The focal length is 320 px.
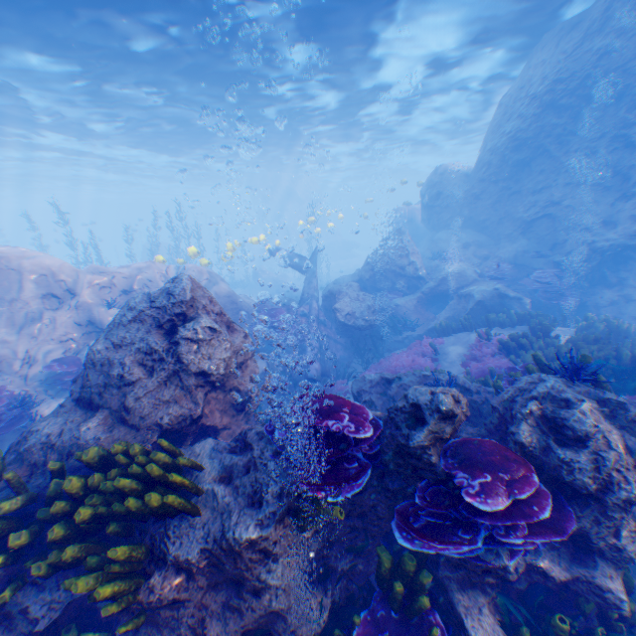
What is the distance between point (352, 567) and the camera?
3.71m

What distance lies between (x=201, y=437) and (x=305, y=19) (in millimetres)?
14474

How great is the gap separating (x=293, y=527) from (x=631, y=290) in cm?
1559

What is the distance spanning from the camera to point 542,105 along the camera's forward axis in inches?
521

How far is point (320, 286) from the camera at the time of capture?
34125 mm

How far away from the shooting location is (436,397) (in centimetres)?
357

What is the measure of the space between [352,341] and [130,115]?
2007 cm

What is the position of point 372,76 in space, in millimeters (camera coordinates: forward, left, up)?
(16422, -2797, 12496)

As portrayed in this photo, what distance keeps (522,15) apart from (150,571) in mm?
19147

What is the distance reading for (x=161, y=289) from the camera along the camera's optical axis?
517 cm

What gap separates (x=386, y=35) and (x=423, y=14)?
1.67 metres

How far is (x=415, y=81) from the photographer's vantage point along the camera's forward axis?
57.1 feet

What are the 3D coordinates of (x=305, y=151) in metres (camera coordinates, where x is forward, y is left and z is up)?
(32.41, 1.27, 16.96)

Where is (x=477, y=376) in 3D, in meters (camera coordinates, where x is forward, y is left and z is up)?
(8.54, -4.28, -1.56)

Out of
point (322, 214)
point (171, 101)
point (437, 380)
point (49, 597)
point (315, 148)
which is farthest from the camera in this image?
point (322, 214)

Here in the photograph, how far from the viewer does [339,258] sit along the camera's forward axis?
4762cm

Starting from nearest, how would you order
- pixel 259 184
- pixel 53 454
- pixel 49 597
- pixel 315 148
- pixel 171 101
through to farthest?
pixel 49 597
pixel 53 454
pixel 171 101
pixel 315 148
pixel 259 184

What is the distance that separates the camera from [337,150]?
32.7 m

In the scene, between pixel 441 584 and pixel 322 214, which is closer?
pixel 441 584

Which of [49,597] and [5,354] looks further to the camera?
[5,354]

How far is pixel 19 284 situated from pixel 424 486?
41.1ft

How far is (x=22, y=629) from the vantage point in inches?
129

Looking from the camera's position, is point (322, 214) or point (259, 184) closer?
point (259, 184)
